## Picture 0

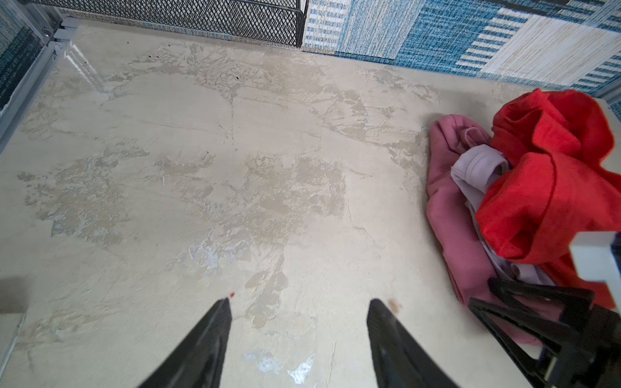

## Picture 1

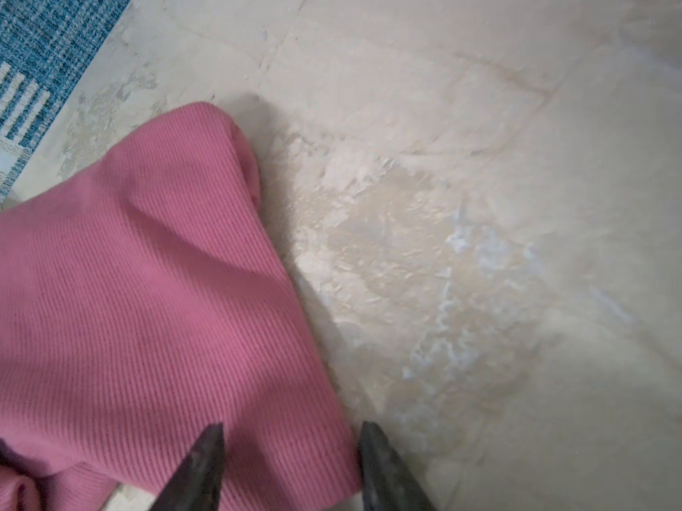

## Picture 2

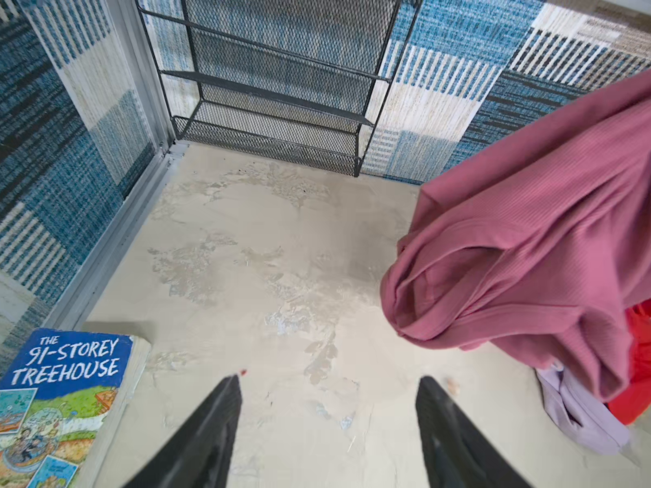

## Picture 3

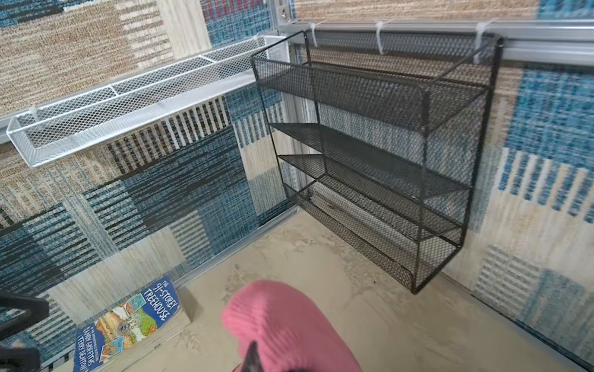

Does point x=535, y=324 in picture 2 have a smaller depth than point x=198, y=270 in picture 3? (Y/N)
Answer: Y.
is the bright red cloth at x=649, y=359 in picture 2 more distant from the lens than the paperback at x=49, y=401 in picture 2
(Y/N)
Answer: Y.
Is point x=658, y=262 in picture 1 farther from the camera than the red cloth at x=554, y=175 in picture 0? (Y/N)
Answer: N.
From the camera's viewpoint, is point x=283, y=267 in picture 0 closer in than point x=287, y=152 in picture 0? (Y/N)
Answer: Y.
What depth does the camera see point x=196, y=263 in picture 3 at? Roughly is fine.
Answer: 28 in.
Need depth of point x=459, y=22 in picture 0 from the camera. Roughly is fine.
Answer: 16 in.
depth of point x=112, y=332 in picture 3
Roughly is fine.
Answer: 20 in.
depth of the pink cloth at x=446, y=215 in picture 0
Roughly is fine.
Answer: 12 in.
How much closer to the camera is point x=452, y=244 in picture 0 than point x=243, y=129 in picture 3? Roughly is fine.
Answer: 15 in.
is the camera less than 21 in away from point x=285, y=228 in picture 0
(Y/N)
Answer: Y.
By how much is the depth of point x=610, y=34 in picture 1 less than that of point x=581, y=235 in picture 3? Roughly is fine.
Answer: 11 in.
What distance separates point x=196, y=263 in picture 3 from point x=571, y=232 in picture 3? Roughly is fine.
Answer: 27 in.
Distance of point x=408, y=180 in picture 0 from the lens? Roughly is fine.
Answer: 13 in.
